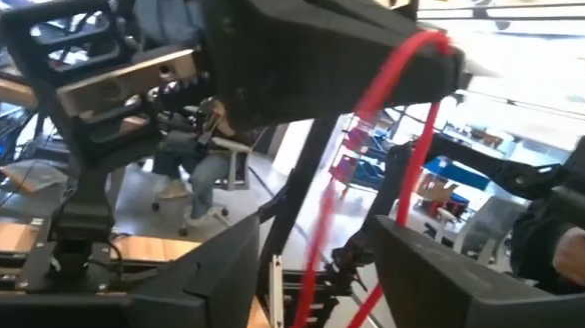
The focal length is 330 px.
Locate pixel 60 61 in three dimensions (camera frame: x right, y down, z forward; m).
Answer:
(-0.079, -0.035, 0.109)

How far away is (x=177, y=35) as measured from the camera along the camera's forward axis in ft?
0.41

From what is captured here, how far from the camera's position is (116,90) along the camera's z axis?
0.11 m

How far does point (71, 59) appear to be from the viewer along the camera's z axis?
11.1cm

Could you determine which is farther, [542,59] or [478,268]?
[542,59]

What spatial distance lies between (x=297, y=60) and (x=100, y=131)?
0.256 feet

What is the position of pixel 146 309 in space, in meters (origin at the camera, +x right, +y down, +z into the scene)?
(-0.017, 0.017, 0.036)

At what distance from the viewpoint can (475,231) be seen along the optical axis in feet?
8.96

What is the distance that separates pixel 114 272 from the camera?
575mm

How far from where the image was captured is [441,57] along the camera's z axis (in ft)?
0.29

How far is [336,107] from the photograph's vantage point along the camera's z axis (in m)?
0.11

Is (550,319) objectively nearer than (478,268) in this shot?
Yes

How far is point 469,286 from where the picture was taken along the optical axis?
6.1 cm

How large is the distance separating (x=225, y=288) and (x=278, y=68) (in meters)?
0.08

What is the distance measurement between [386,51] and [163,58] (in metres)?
0.08

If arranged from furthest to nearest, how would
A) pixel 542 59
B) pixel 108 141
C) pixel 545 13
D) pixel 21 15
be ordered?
pixel 542 59 > pixel 545 13 > pixel 108 141 > pixel 21 15

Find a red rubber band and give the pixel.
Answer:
(402, 58)

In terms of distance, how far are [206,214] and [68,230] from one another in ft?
7.57
